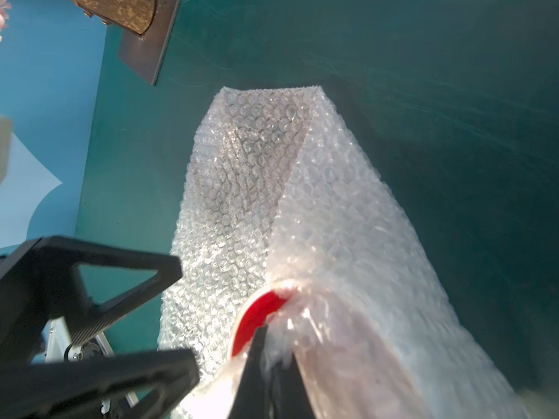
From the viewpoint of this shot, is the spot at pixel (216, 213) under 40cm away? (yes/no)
Yes.

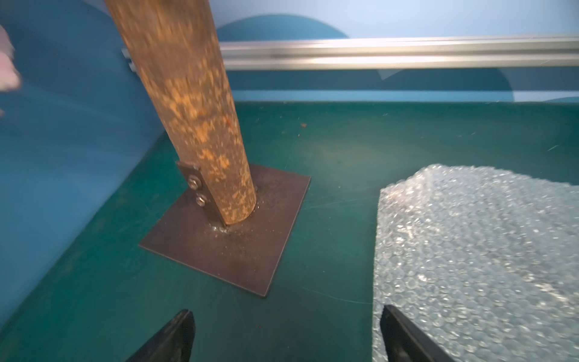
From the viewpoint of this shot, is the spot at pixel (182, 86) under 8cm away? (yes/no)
No.

